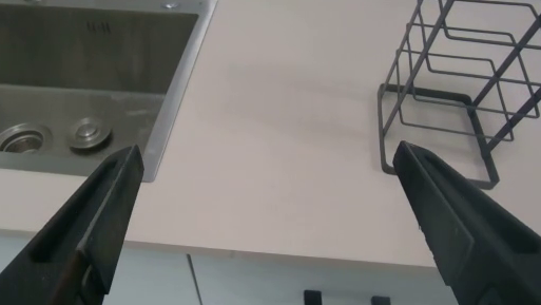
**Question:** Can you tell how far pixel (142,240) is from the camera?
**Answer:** Pixel (142,240) sits about 0.320 metres away.

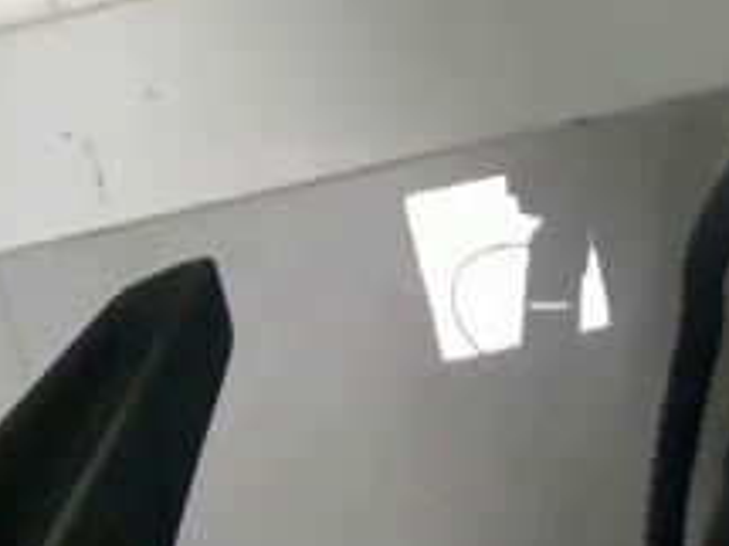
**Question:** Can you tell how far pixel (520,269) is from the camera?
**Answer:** Pixel (520,269) sits about 0.611 metres away.

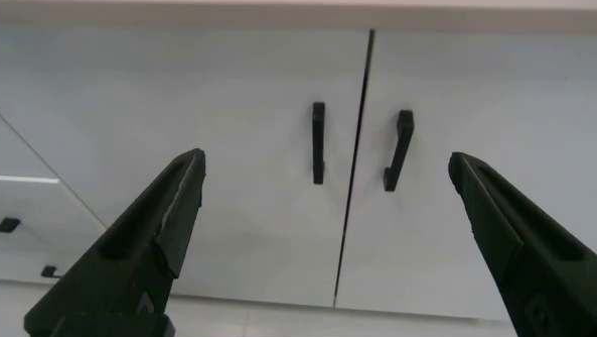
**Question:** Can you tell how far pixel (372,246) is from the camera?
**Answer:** Pixel (372,246) sits about 0.502 metres away.

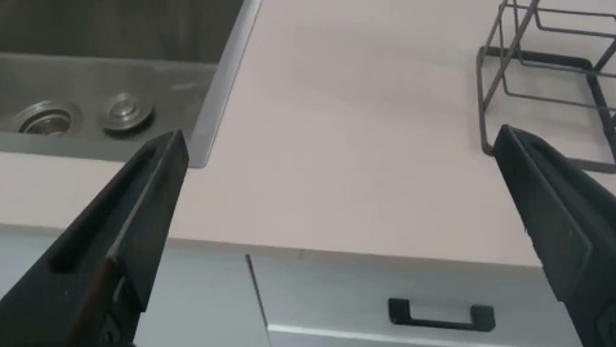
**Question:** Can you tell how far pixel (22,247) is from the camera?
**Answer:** Pixel (22,247) sits about 0.396 metres away.

